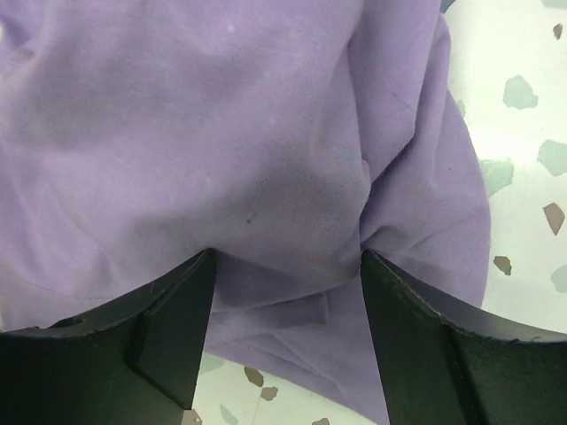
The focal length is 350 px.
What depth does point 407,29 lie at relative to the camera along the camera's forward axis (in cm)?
11.2

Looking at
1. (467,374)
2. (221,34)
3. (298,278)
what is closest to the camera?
(467,374)

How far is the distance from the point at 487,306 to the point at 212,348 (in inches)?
5.30

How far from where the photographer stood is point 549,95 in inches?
5.43

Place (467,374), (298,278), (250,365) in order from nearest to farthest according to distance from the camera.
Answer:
(467,374), (298,278), (250,365)

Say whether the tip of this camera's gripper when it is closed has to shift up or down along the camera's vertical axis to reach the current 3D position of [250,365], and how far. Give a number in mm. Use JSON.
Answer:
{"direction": "down", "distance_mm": 58}

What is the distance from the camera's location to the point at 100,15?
11.2cm

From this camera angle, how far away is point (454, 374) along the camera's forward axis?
0.065m

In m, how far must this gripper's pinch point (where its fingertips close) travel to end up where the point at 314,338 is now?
0.046

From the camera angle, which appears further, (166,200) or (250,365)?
(250,365)

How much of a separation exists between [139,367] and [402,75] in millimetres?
114

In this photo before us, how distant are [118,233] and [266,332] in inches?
3.19

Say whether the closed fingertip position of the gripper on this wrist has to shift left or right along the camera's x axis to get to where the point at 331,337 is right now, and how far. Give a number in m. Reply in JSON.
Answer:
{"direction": "right", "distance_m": 0.021}

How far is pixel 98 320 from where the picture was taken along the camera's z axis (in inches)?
2.94

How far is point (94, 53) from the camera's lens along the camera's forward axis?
0.381 feet

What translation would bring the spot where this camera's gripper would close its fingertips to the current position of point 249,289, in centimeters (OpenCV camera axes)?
(-1.7, 1.3, 0.4)

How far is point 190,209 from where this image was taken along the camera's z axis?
12.9 centimetres

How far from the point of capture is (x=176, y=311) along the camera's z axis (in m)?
0.099

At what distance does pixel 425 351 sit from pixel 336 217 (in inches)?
2.31

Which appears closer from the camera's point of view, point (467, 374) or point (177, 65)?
point (467, 374)

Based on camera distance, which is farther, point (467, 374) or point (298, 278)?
point (298, 278)

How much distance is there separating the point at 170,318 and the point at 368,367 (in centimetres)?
10.8

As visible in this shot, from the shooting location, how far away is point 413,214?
132 millimetres

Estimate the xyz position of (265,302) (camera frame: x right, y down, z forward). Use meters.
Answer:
(-0.011, 0.038, 0.157)

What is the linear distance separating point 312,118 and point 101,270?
11.2 centimetres

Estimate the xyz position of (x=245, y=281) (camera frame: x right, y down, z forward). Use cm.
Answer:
(-1.9, 2.7, 15.2)

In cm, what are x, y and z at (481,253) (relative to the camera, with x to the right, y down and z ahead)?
(7.8, 1.5, 14.1)
